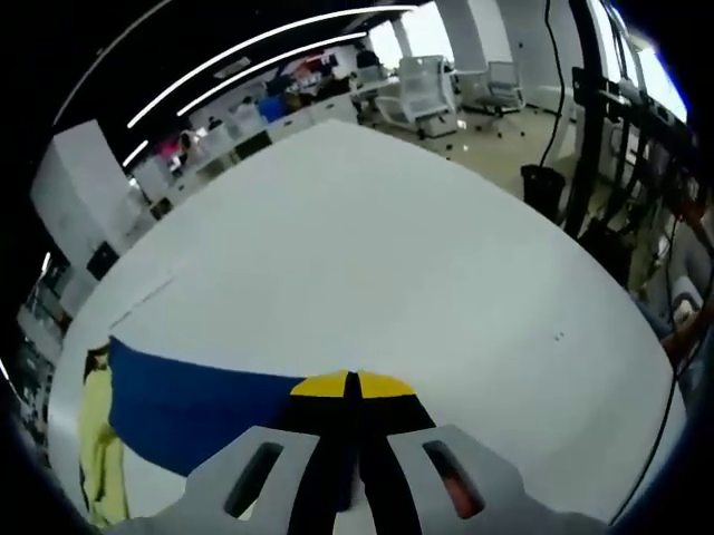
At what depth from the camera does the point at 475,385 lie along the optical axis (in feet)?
0.347

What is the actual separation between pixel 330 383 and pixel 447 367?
0.227 ft

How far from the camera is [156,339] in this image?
22.3 centimetres

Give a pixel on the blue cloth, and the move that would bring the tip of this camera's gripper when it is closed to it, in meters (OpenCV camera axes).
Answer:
(190,412), offset (-0.148, 0.066, 0.007)

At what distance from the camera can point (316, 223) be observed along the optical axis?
0.867 feet

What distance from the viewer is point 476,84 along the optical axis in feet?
6.305

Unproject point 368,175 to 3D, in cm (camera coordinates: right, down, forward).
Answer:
(2.2, -12.8, 30.9)

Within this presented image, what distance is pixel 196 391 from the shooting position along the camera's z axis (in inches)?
5.86

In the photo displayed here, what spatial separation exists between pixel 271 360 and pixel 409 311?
10.6 centimetres

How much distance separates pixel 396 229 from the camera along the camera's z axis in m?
0.214

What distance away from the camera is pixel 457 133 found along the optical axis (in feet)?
7.287

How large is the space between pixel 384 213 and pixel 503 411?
0.669ft

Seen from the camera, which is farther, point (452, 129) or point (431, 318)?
point (452, 129)

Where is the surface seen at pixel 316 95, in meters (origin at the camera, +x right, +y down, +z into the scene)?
(-0.347, -1.632, 1.782)

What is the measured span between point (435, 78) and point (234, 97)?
6770 millimetres

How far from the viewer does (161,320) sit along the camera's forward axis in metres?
0.248

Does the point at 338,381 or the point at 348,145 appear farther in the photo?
the point at 348,145
